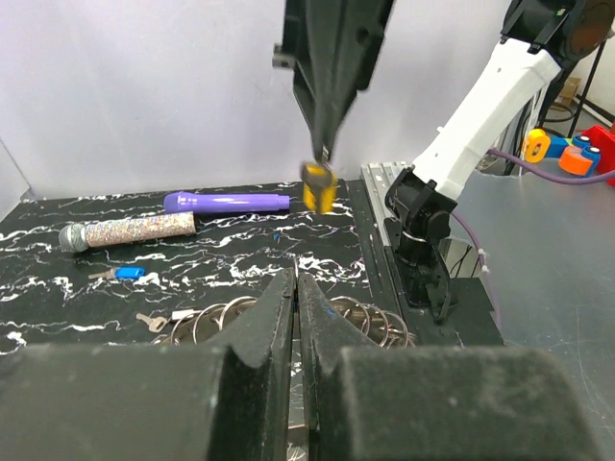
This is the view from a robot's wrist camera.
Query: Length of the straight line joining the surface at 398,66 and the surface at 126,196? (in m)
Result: approx. 0.603m
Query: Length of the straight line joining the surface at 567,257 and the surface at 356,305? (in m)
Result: approx. 0.354m
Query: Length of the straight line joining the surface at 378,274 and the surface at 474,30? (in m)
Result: approx. 0.461m
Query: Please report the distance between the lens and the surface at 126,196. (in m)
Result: approx. 0.792m
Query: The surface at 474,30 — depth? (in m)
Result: approx. 0.651m
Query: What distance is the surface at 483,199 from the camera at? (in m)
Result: approx. 0.722m
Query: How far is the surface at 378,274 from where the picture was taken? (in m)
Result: approx. 0.591m
